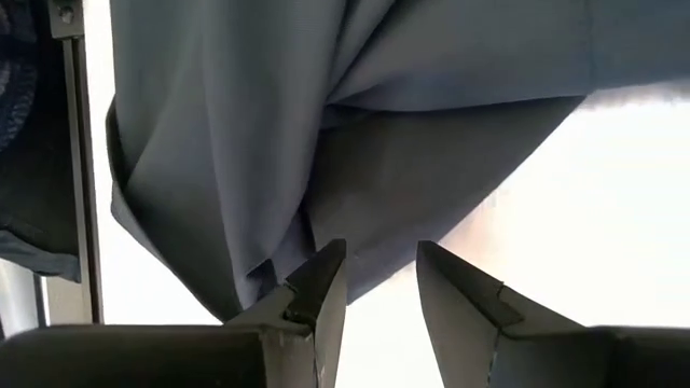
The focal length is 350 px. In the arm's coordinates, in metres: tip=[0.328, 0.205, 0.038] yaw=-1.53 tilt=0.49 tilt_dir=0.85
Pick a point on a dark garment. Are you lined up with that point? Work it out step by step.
Dark garment: at (360, 58)
Spot straight below the gripper: (396, 243)
Offset right in the picture ≈ -0.011 m
Offset up in the picture ≈ 0.067 m
Picture right, in the arm's axes = (cos(yaw), sin(yaw)) = (cos(-1.53), sin(-1.53)) = (0.041, -0.999)
Picture up, in the arm's axes = (-sin(yaw), cos(yaw)) = (0.999, 0.041)
Move = offset right * picture right + offset up * picture up = -0.011 * (0.041, -0.999) + 0.067 * (0.999, 0.041) = (0.066, 0.014) m
New position = tip + move = (0.328, 0.205) + (0.066, 0.014) = (0.394, 0.219) m
Length of the move = sqrt(0.066^2 + 0.014^2) = 0.067 m
Lined up (within 0.02 m)? 0.067 >= 0.02, so no
